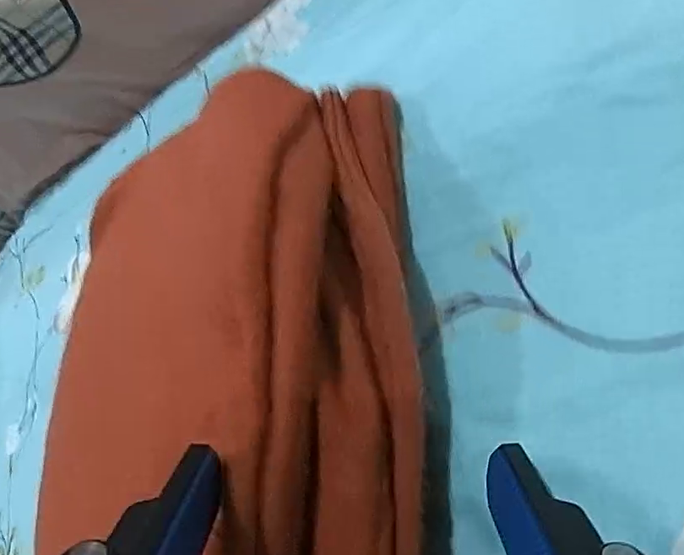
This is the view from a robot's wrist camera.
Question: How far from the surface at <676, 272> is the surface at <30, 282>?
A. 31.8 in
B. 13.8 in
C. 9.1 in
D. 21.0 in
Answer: D

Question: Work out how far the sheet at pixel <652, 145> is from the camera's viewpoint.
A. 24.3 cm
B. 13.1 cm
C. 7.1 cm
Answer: B

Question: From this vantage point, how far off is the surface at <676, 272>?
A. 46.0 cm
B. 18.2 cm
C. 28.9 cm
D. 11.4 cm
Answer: D

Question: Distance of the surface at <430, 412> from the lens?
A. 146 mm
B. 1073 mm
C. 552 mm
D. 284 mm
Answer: A

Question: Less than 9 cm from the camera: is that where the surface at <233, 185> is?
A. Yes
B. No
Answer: B

